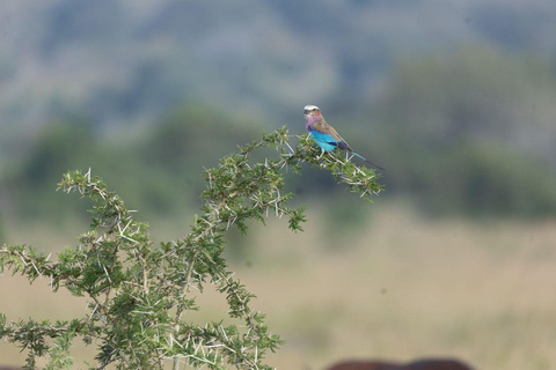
A grasp on the lilac-breasted roller requires a jaw opening of about 7cm.
